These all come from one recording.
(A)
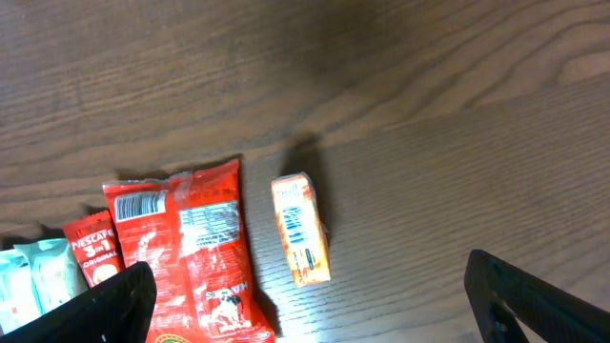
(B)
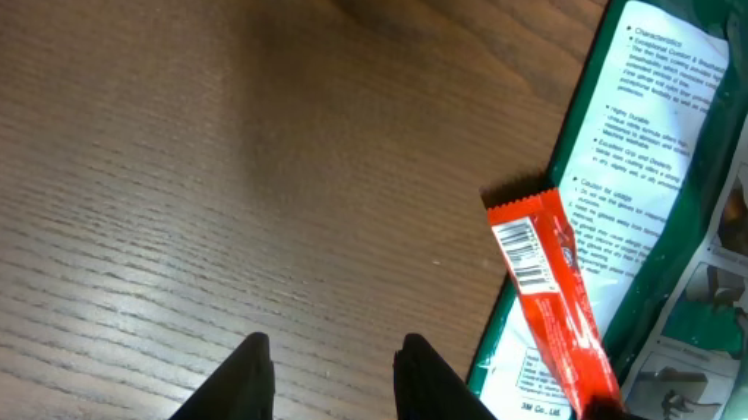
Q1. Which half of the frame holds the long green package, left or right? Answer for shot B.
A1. right

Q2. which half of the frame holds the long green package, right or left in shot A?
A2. left

